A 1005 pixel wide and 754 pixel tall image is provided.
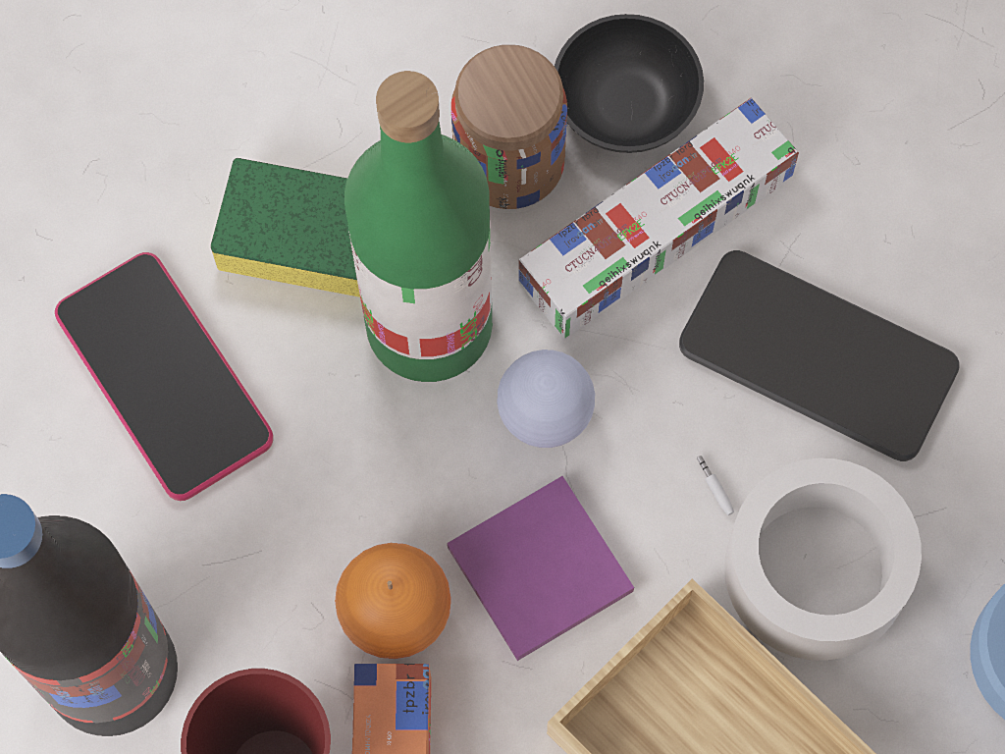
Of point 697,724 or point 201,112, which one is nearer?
point 697,724

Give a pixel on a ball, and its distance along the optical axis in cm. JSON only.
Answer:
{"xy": [546, 399], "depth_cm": 133.1}

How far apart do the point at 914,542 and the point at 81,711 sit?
0.465 meters

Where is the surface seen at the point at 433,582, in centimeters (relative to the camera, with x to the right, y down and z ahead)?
(-3.8, 11.4, 130.0)

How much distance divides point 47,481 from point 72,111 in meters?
0.239

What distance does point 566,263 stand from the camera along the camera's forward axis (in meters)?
1.376

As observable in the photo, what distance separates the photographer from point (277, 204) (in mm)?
1394

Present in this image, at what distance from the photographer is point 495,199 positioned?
1.413 metres

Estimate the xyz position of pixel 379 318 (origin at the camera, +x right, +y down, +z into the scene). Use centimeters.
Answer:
(-6.9, -3.3, 131.9)

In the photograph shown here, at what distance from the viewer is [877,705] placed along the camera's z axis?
1.328 m

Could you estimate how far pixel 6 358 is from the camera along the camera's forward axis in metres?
1.399

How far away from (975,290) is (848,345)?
88 millimetres

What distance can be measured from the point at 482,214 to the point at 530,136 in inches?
5.18

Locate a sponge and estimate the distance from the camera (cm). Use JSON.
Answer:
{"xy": [285, 228], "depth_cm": 138.9}

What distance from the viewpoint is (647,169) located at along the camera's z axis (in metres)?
1.438

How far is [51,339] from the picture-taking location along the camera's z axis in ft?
4.605

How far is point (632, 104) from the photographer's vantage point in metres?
1.448

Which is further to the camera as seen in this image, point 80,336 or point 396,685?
point 80,336
